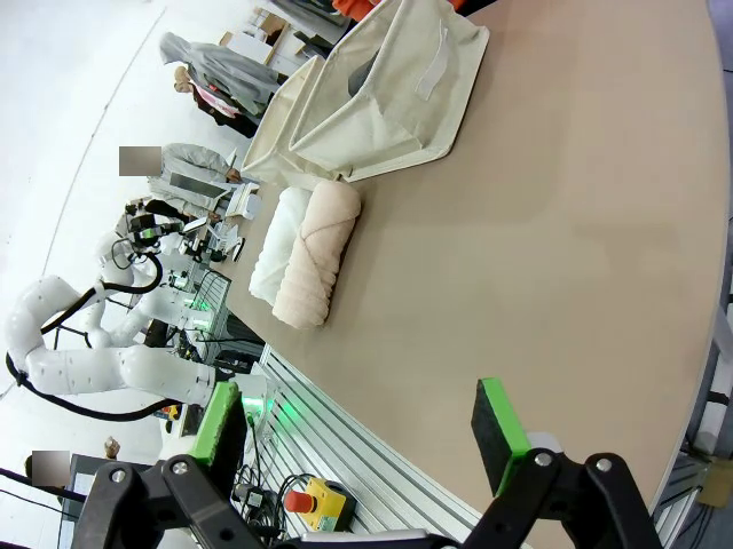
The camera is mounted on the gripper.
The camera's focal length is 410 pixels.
* **camera-nearest of pixel [433, 466] and pixel [30, 224]:** pixel [433, 466]
* **depth order pixel [306, 518] vs pixel [606, 335] - farther:** pixel [306, 518]
* **range to pixel [76, 130]:** 413 cm
* **range to pixel [628, 222]:** 25 cm
